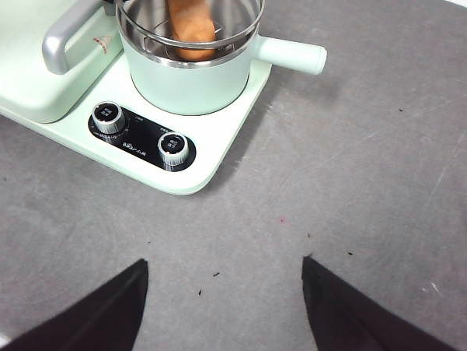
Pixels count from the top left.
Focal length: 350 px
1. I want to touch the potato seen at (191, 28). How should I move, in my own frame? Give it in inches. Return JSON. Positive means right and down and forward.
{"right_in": -1.4, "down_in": -3.6, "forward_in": 12.2}
